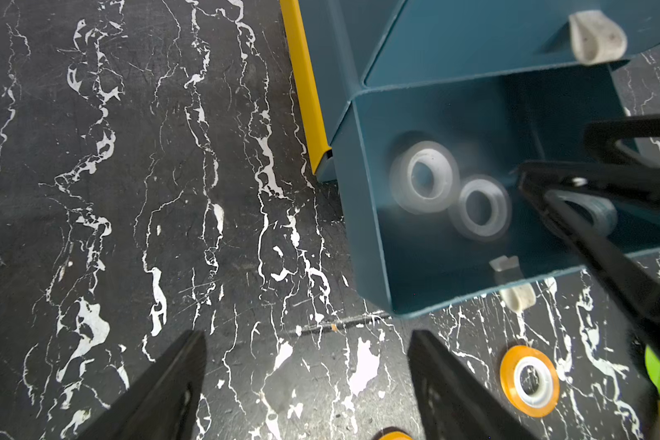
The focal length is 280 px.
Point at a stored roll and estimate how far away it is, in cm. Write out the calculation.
Position in the image: (422, 199)
Edge pixels: (421, 141), (428, 212)
Apparent size = √((428 − 421)² + (212 − 141)²) = 71 px
Real size ≈ 4.9 cm
Depth = focal length × real size ÷ apparent size = 280 × 4.9 ÷ 71 = 19.3 cm
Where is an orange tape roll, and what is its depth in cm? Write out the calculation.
Position in the image: (536, 403)
Edge pixels: (500, 381), (558, 381)
Apparent size = 558 − 500 = 58 px
Real size ≈ 5.6 cm
Depth = focal length × real size ÷ apparent size = 280 × 5.6 ÷ 58 = 27.0 cm
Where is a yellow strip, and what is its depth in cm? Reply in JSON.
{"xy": [303, 69], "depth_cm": 23.8}
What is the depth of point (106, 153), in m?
0.263
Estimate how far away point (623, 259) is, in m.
0.117
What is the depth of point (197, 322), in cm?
24.1
